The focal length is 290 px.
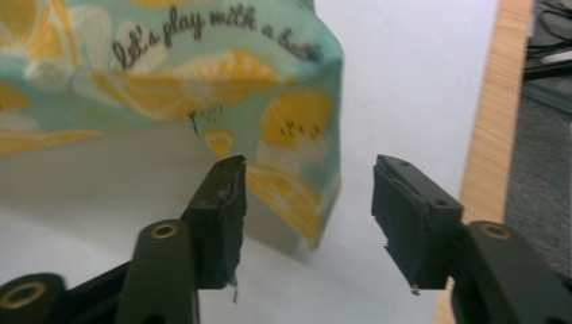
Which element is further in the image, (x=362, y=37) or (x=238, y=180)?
(x=362, y=37)

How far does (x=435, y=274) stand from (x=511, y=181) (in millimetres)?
1117

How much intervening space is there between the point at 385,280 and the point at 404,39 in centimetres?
17.6

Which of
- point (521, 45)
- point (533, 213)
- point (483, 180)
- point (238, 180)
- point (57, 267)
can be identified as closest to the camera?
point (238, 180)

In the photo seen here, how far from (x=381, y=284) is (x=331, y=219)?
4.2cm

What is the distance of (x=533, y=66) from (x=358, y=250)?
133.2 centimetres

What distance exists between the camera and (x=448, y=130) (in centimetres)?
19.5

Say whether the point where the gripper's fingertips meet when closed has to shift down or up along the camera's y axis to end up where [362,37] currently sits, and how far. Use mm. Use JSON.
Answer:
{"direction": "up", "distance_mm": 103}

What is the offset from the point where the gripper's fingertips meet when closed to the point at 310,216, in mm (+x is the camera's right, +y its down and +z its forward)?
(1, 13, 3)

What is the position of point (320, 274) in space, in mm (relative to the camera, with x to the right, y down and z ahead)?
(19, 58, 152)

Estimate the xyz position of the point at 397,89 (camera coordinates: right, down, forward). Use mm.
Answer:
(79, -51, 203)

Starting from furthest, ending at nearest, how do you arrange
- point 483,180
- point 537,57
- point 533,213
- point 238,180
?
point 537,57 → point 533,213 → point 483,180 → point 238,180

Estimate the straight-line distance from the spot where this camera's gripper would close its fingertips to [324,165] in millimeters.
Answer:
18

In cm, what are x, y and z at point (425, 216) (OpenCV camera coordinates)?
(3.5, 1.4, 7.3)

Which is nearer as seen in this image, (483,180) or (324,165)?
(324,165)

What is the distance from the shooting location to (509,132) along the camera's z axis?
215 millimetres

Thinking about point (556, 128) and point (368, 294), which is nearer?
point (368, 294)

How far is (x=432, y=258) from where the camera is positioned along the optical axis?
0.07 m

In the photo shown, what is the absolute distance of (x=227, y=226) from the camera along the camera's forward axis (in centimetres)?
7.6

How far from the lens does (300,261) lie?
0.15 m

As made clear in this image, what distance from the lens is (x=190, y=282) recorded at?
0.175ft

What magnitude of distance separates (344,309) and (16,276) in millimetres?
156

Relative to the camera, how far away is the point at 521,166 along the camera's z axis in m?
0.97

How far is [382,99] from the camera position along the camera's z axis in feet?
0.65

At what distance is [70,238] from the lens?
144 millimetres

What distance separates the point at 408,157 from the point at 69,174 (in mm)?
195

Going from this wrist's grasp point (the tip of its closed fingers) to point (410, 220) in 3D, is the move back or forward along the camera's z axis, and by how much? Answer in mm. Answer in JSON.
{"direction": "back", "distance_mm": 33}
